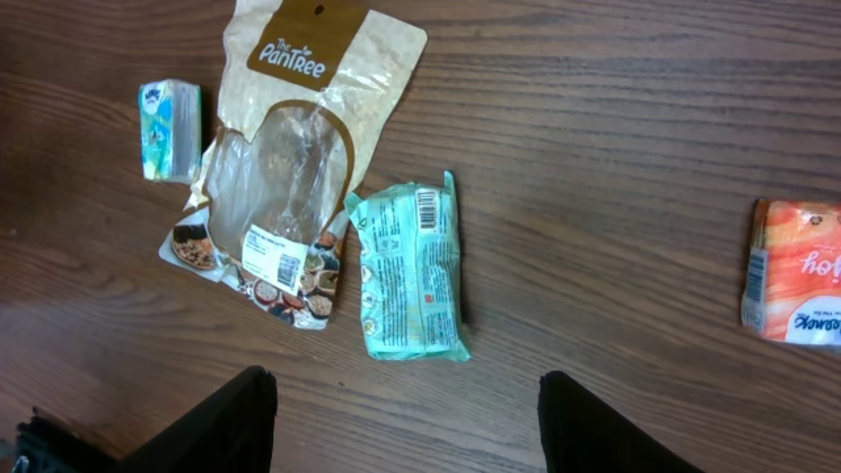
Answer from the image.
Hey, is the hand aimed at the brown snack bag @ x=296, y=157 to within about 5 cm?
Answer:
no
displacement to the small tissue pack @ x=170, y=128, fingertip origin, gripper axes
Answer in a sentence.
Answer:
You'd move 18.3 cm left, 1.3 cm up and 24.3 cm forward.
Horizontally speaking, is the orange packet @ x=793, y=273 right of the tool tip?
Answer:
yes
I want to know how far the brown snack bag @ x=296, y=157 is from the camera. Tell me briefly.
Answer:
29.1 cm.
How far into the scene is the teal packet @ x=410, y=279, counting from the camera? Tell me briefly.
Answer:
Maybe 28.8 cm.
